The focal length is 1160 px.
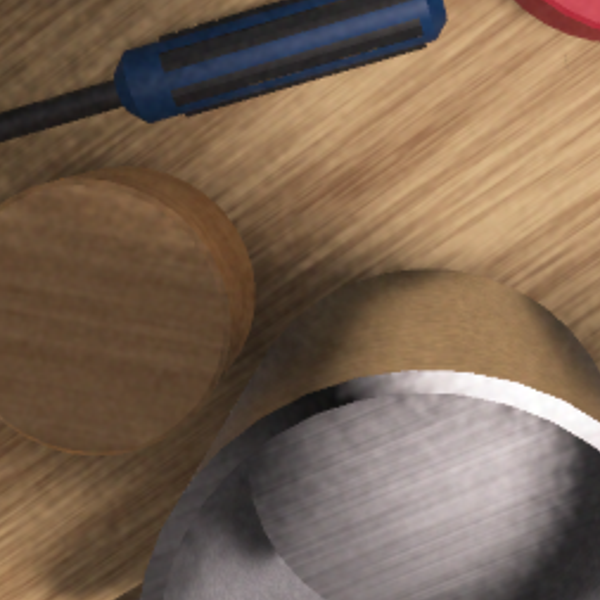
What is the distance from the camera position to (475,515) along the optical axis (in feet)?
0.769

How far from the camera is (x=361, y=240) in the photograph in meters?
0.231

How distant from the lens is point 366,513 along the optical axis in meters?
0.237

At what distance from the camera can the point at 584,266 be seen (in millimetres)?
227

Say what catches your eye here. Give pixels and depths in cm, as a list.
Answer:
- mug (409, 594): 23.9 cm
- cylinder (100, 309): 20.6 cm
- screwdriver (188, 72): 21.4 cm

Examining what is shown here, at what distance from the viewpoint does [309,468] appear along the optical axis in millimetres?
236

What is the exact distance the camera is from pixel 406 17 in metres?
0.208

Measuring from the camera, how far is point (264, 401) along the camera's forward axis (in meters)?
0.163
